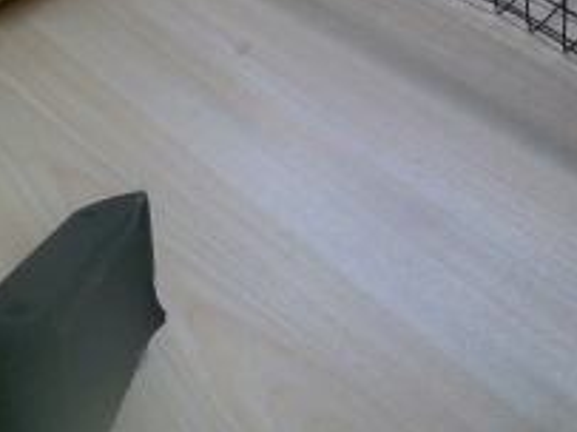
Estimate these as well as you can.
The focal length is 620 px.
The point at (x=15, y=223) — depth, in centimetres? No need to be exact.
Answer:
23 cm
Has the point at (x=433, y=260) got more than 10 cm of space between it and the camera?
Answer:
yes
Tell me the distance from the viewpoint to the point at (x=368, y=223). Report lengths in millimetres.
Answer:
182 mm
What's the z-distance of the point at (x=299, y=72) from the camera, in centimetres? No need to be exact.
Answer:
22 cm
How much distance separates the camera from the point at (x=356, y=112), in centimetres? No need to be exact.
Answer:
20 cm
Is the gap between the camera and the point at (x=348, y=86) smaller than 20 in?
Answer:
yes
